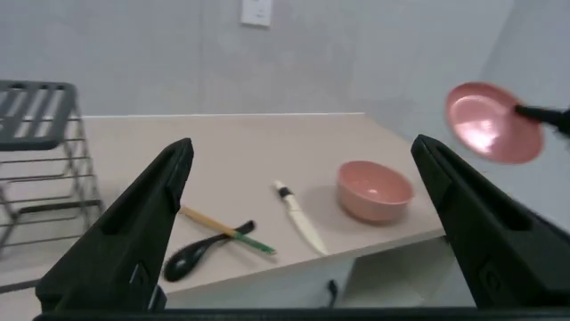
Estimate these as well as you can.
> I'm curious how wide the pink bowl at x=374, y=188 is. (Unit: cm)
12.6 centimeters
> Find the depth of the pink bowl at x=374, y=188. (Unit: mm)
619 millimeters.
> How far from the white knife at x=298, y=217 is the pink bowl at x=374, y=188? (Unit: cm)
Close to 19.5 centimeters.
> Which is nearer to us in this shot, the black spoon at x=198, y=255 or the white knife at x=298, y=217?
The nearer one is the black spoon.
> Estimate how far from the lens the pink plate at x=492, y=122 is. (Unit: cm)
That's 51.4 centimeters.
